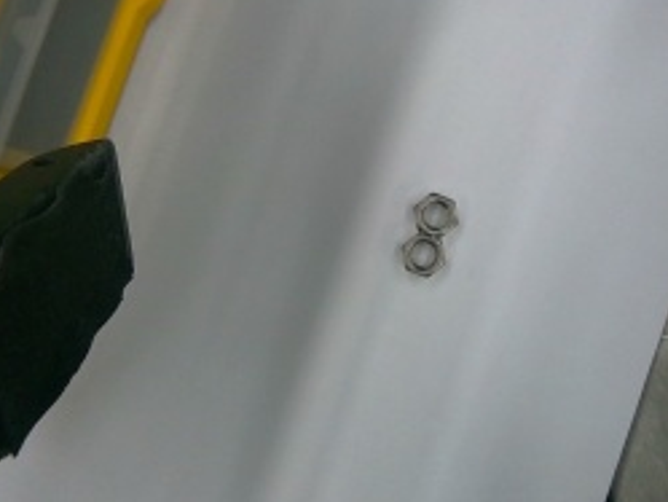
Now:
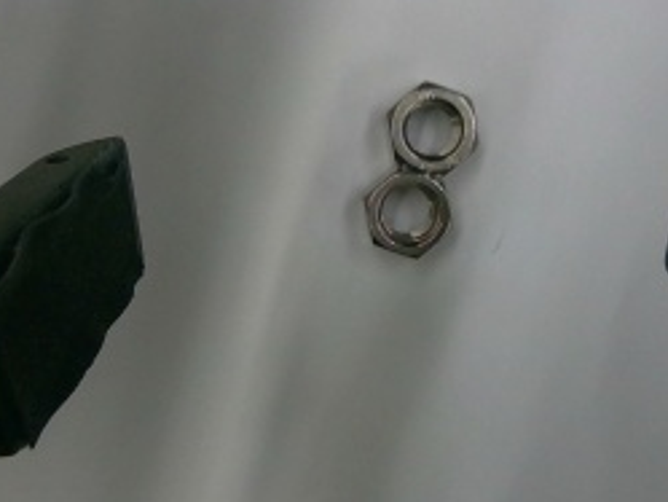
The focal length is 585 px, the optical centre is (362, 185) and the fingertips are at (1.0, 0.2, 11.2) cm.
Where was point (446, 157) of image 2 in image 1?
[442, 228]
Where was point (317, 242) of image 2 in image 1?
[378, 268]
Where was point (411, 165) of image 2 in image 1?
[425, 231]
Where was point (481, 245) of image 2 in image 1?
[463, 274]
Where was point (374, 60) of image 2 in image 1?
[410, 180]
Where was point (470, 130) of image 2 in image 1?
[453, 215]
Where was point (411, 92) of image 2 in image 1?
[426, 197]
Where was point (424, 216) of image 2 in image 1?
[432, 257]
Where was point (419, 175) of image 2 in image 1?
[429, 236]
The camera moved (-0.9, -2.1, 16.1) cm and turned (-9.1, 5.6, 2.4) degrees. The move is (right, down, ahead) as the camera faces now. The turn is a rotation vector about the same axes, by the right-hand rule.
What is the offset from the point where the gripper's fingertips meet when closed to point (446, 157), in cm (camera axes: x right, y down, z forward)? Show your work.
Match in image 1: (442, 228)
Lens distortion: small
With the camera's turn undone = (442, 228) rotated by (9.1, -5.6, -2.4) degrees = (384, 133)
Parallax in x = 384 - 446 = -62 px
Pixels from centre = 384 - 362 = 22 px
Depth = (focal length * move right - pixels from centre * move ahead) / parallax = (585 * (-0.9) - 22 * 16.1) / (-62) = (-526.5 - 354.2) / (-62) = -880.7 / (-62) = 14.2 cm
Right of the camera = (x - centre x) * depth / focal length = (446 - 362) * 14.2 / 585 = 2.0 cm
Down from the camera = (y - centre y) * depth / focal length = (157 - 185) * 14.2 / 585 = -0.7 cm
From the fingertips = (right, down, depth) - fingertips = (2.0, -0.7, 14.2) - (1.0, 0.2, 11.2) = (1.0, -0.9, 3.0) cm
Between the fingers? no
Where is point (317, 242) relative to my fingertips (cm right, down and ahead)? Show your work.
Match in image 1: (378, 268)
Lens distortion: small
With the camera's turn undone = (378, 268) rotated by (9.1, -5.6, -2.4) degrees = (322, 175)
Parallax in y = 175 - 242 = -67 px
Pixels from centre = 175 - 185 = -10 px
Depth = (focal length * move down - pixels from centre * move ahead) / parallax = (585 * (-2.1) - (-10) * 16.1) / (-67) = (-1228.5 - (-161)) / (-67) = -1067.5 / (-67) = 15.9 cm
Right of the camera = (x - centre x) * depth / focal length = (317 - 362) * 15.9 / 585 = -1.2 cm
Down from the camera = (y - centre y) * depth / focal length = (242 - 185) * 15.9 / 585 = 1.5 cm
From the fingertips = (right, down, depth) - fingertips = (-1.2, 1.5, 15.9) - (1.0, 0.2, 11.2) = (-2.2, 1.3, 4.7) cm
Between the fingers? no
